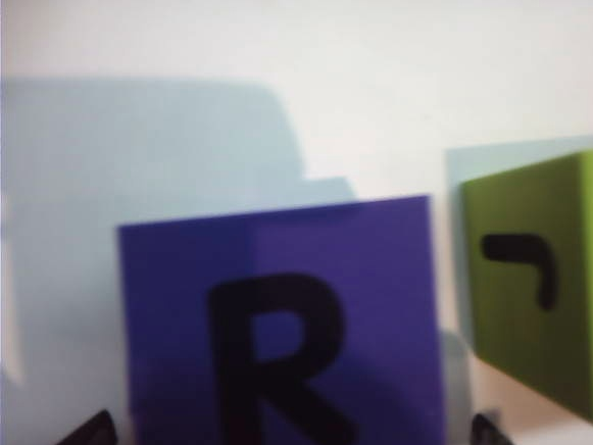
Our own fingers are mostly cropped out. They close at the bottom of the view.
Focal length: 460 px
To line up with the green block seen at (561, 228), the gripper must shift right.
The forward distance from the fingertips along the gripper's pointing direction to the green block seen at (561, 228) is 16 millimeters.
